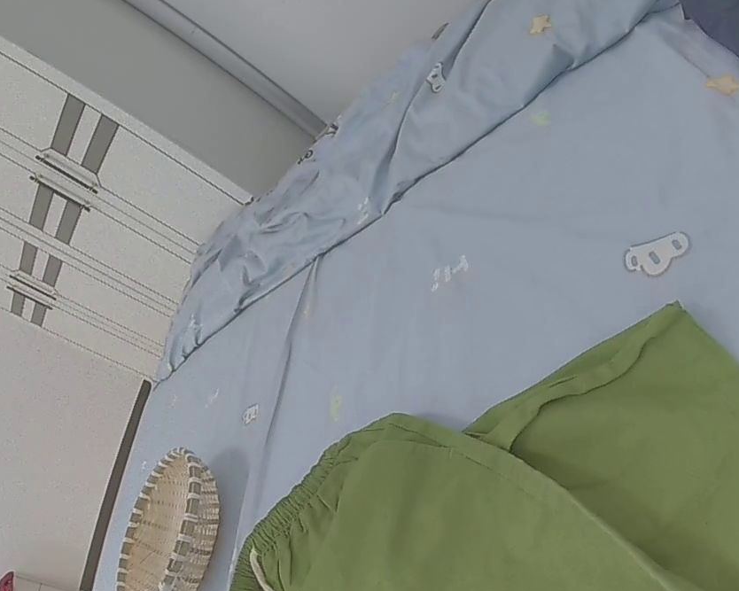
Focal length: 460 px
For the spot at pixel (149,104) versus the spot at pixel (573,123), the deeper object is the spot at pixel (149,104).
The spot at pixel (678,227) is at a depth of 1.0ft.
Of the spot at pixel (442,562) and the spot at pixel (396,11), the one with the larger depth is the spot at pixel (396,11).
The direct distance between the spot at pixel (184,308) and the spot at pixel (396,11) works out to 3.8ft.
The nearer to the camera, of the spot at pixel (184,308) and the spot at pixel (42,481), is the spot at pixel (184,308).
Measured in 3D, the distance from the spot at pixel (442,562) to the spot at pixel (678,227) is 1.0ft.
